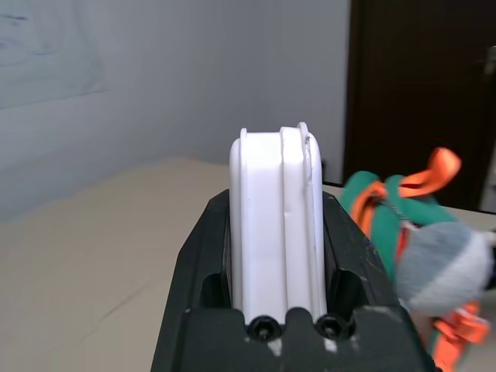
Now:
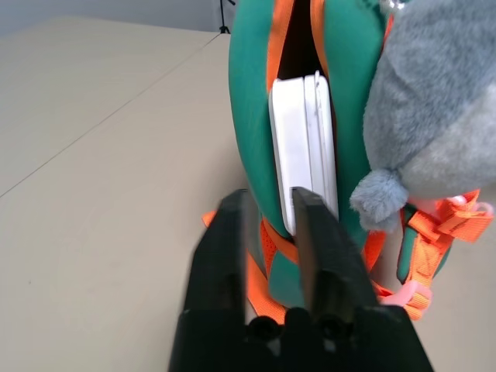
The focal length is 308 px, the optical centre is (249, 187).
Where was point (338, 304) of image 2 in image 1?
on the gripper
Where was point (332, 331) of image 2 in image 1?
on the gripper
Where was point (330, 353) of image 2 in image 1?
on the gripper
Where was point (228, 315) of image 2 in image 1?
on the gripper
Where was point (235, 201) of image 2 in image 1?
on the gripper
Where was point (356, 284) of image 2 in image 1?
on the gripper
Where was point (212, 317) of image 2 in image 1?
on the gripper
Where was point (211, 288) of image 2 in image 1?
on the gripper
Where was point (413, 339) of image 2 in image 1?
on the gripper
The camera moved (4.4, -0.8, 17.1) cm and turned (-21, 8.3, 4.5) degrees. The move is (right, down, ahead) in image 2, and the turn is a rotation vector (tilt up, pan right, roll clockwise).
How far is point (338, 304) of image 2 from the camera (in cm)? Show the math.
Match in image 1: it moves with the camera, so can't triangulate
Estimated depth ≈ 7.8 cm
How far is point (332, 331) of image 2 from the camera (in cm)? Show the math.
Match in image 1: it moves with the camera, so can't triangulate
Estimated depth ≈ 6.3 cm
